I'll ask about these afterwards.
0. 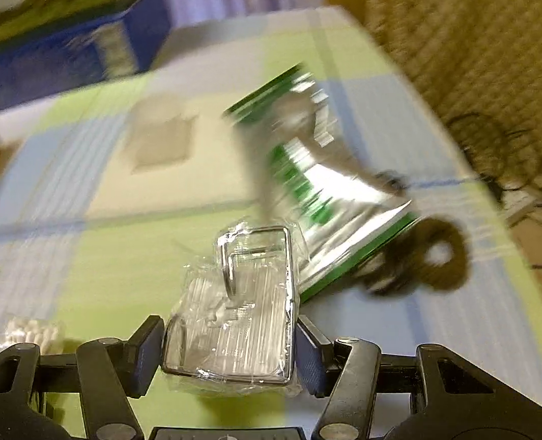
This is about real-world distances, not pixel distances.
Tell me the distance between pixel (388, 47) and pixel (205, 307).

58.4 cm

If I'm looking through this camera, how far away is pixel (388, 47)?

56.9 cm

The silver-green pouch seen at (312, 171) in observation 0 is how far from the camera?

23.0 cm

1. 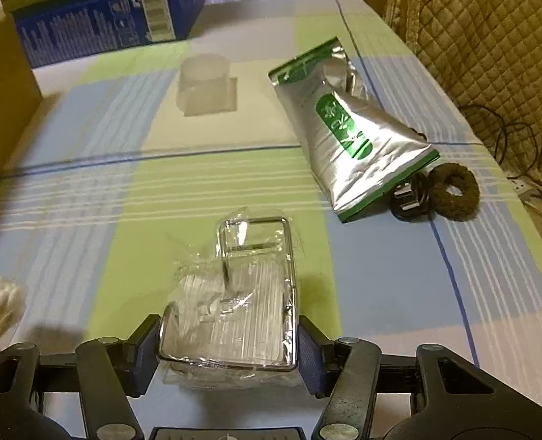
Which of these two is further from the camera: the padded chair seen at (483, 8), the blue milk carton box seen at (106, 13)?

the padded chair

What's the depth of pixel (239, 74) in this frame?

40.4 cm

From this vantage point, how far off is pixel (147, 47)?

48.5 cm

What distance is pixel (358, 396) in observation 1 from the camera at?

6.9 cm

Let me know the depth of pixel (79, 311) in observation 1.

21.2 cm

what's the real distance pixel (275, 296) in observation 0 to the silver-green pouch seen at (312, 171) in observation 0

11.4 cm

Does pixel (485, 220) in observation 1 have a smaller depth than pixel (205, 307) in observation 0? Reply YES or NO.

NO

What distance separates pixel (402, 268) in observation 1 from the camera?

22.7 cm

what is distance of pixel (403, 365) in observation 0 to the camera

8.5 cm

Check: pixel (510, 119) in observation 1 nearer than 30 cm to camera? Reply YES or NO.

NO

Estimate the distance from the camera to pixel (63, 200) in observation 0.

30.0 cm

